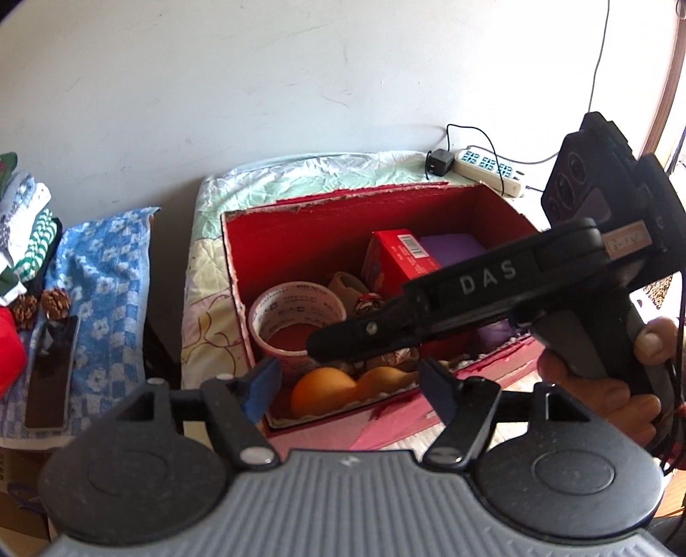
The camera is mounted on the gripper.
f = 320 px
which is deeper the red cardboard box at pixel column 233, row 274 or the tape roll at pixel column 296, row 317 tape roll
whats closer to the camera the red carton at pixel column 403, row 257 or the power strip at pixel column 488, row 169 red carton
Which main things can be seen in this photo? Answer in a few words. red box, tape roll, orange round item, power strip, phone, blue cloth, black gripper
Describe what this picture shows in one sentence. A hand holds a black device marked DAS in front of an open red container of assorted items, with patterned cloths and a pale wall behind.
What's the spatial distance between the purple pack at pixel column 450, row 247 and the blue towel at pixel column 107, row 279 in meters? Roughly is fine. 0.46
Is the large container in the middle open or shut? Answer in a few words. open at the top
